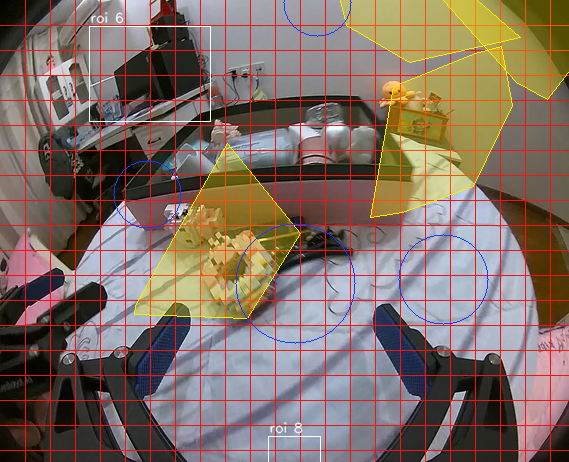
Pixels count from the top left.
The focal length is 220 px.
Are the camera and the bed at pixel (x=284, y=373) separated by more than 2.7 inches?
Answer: yes
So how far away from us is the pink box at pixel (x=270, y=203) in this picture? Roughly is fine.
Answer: 7 inches
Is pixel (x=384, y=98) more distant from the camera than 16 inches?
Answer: yes
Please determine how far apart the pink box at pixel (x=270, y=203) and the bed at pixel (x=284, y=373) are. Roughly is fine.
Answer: 5 inches
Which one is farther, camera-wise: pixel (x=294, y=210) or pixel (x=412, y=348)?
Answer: pixel (x=294, y=210)
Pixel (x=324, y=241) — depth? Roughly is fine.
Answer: 7 inches
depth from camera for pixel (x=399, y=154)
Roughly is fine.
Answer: 6 inches
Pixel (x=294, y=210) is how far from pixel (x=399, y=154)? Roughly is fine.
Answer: 4 inches
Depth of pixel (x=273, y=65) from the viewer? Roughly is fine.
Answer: 39 inches
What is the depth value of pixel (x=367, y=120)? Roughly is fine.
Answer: 10 inches
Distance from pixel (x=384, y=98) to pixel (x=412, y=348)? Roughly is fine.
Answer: 50 inches
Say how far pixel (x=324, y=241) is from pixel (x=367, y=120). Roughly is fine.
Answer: 8 inches
